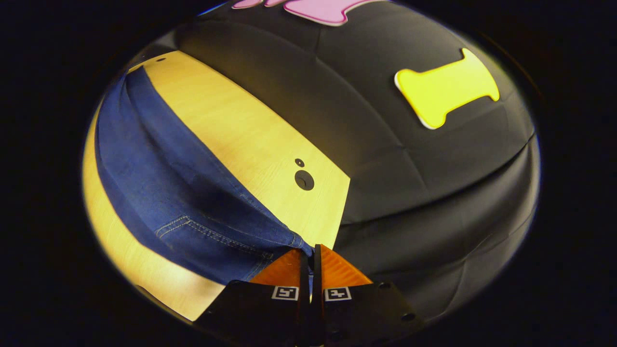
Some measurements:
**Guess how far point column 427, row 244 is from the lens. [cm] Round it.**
About 35cm

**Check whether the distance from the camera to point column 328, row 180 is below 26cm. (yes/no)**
No

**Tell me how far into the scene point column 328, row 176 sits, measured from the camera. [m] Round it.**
About 0.43m

